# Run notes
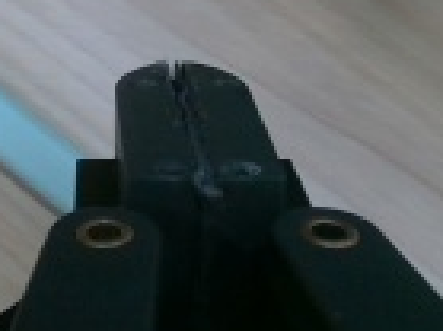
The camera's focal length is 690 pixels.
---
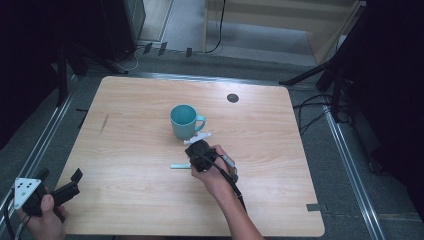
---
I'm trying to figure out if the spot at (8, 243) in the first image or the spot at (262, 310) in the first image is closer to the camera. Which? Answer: The spot at (262, 310) in the first image
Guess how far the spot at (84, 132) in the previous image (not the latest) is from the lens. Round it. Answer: 0.15 metres
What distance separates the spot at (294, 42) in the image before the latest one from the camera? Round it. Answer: 0.17 metres
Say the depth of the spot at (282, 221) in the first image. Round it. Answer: 0.08 metres
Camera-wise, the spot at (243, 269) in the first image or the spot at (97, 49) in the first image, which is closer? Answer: The spot at (243, 269) in the first image
